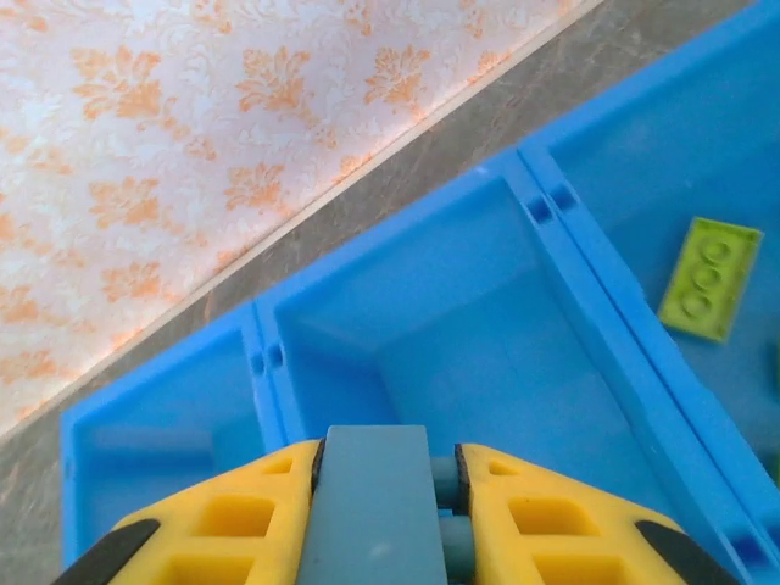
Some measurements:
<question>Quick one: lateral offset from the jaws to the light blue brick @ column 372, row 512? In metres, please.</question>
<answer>0.004 metres left</answer>
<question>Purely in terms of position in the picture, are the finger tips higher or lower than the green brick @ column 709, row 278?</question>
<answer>lower</answer>
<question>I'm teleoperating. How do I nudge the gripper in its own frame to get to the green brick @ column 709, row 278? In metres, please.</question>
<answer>0.171 metres right, 0.035 metres down and 0.165 metres forward</answer>
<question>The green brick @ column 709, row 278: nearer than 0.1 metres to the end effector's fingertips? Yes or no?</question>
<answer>no</answer>
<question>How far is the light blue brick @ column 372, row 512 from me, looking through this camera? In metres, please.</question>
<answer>0.070 metres</answer>
